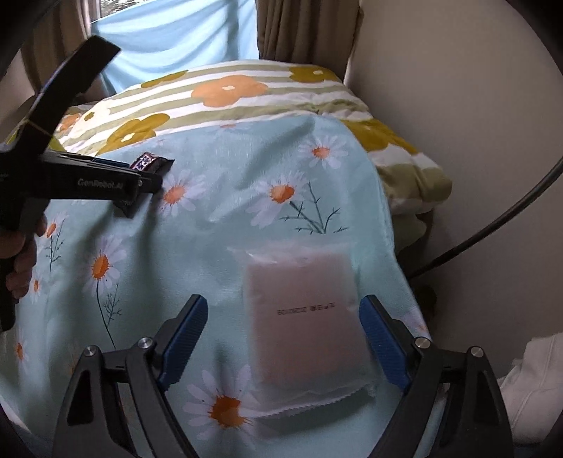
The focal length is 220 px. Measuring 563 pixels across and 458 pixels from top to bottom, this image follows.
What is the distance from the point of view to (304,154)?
0.21 meters

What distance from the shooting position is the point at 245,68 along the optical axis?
74.1 centimetres

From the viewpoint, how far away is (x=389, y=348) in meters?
0.07

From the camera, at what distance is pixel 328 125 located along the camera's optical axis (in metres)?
0.23

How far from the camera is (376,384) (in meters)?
0.10

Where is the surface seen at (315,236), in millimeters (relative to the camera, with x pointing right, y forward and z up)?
(26, 164, 3)

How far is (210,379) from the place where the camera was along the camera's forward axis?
0.11 metres

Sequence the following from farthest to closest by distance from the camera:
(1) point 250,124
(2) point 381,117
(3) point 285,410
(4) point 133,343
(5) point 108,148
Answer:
1. (2) point 381,117
2. (5) point 108,148
3. (1) point 250,124
4. (4) point 133,343
5. (3) point 285,410

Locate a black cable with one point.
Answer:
(493, 226)

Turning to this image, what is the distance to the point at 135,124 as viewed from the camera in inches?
21.75

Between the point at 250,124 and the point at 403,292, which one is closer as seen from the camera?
the point at 403,292

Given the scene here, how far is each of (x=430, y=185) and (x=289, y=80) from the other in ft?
2.31

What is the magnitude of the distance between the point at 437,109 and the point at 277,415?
77.3 centimetres

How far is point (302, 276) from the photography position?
0.11m

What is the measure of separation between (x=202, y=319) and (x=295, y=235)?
3.67 inches

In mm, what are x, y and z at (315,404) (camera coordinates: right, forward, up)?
(18, 89, -87)

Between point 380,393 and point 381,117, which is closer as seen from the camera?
point 380,393

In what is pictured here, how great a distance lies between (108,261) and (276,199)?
15.8 cm

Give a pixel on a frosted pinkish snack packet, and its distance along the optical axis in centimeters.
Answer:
(306,317), 10.2 centimeters
